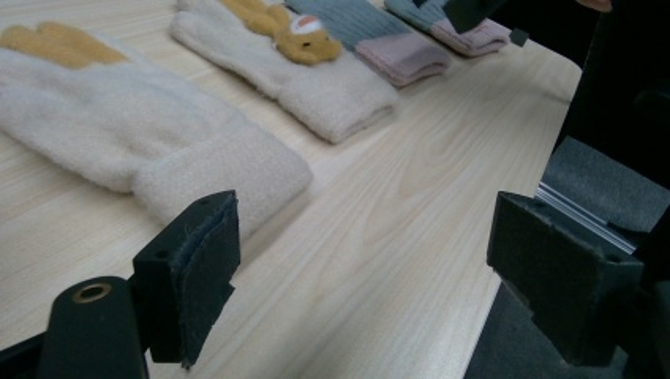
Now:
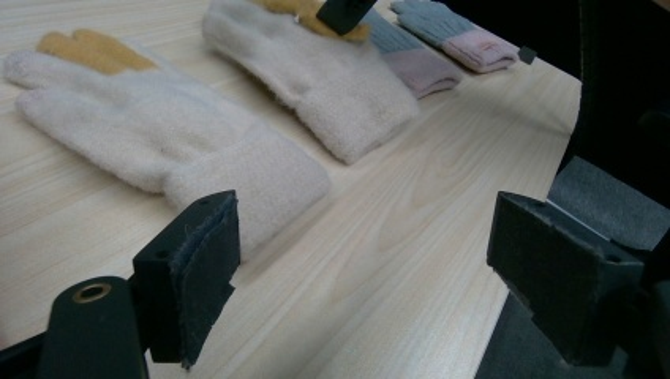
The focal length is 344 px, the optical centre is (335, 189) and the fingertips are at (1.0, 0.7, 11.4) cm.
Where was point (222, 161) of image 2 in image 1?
[195, 157]
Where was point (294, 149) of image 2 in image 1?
[273, 141]
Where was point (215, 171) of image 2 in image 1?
[188, 167]
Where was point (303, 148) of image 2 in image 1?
[282, 139]
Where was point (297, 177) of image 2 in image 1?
[276, 171]
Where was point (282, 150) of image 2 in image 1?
[260, 143]
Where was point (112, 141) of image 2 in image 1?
[76, 139]
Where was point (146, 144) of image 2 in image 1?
[112, 141]
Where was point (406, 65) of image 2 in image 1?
[392, 50]
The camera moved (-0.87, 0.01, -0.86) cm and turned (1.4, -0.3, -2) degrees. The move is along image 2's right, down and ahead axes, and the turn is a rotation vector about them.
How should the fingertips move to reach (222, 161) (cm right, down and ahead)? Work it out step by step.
Same point in image 1: (195, 157)
Lens distortion: small
Without the rotation = (195, 157) rotated by (-1.4, 0.3, 2) degrees = (198, 161)
Parallax in x = 198 − 222 = -24 px
Pixels from centre = 198 − 335 = -137 px
Depth = (focal length × move right − pixels from centre × move ahead) / parallax = (344 × (-0.87) − (-137) × (-0.86)) / (-24) = (-299.28 − 117.82) / (-24) = -417.1 / (-24) = 17.4 cm
Right of the camera = (x − centre x) × depth / focal length = (222 − 335) × 17.4 / 344 = -5.7 cm
Down from the camera = (y − centre y) × depth / focal length = (161 − 189) × 17.4 / 344 = -1.4 cm
From the fingertips = (right, down, depth) − fingertips = (-5.7, -1.4, 17.4) − (1.0, 0.7, 11.4) = (-6.7, -2.1, 6.0) cm
Between the fingers? no
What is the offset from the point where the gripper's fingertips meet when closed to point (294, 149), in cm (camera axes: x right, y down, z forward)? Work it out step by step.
Same point in image 1: (273, 141)
Lens distortion: small
Without the rotation = (273, 141) rotated by (-1.4, 0.3, 2) degrees = (277, 147)
Parallax in x = 277 − 294 = -17 px
Pixels from centre = 277 − 335 = -58 px
Depth = (focal length × move right − pixels from centre × move ahead) / parallax = (344 × (-0.87) − (-58) × (-0.86)) / (-17) = (-299.28 − 49.88) / (-17) = -349.16 / (-17) = 20.5 cm
Right of the camera = (x − centre x) × depth / focal length = (294 − 335) × 20.5 / 344 = -2.4 cm
Down from the camera = (y − centre y) × depth / focal length = (149 − 189) × 20.5 / 344 = -2.4 cm
From the fingertips = (right, down, depth) − fingertips = (-2.4, -2.4, 20.5) − (1.0, 0.7, 11.4) = (-3.4, -3.1, 9.1) cm
Between the fingers? no
